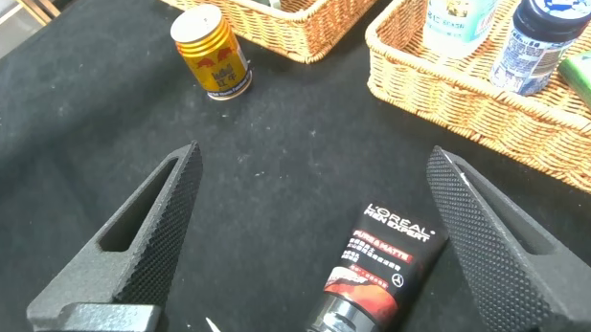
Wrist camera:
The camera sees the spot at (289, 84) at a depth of 15 inches.
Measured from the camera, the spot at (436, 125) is 12 inches away.
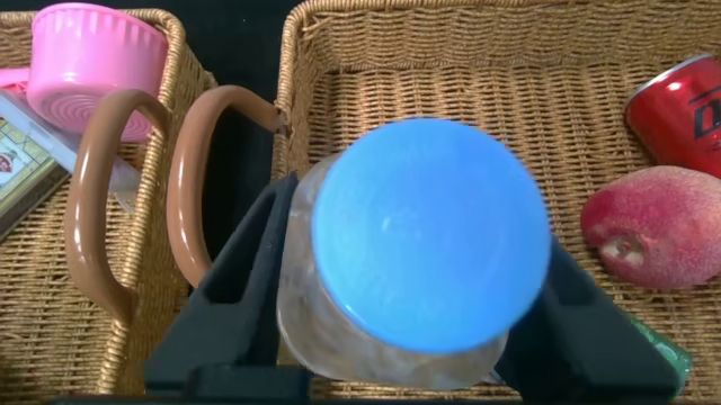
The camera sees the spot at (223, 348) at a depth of 3 inches.
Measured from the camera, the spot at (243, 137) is 12 inches away.
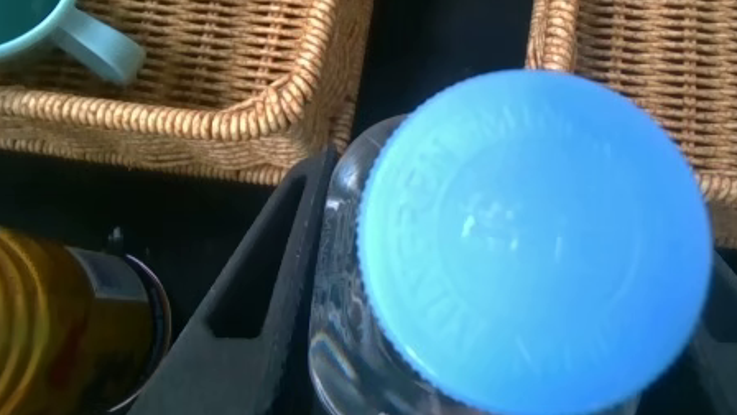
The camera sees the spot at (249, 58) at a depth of 9 inches.
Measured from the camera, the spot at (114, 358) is 7 inches away.
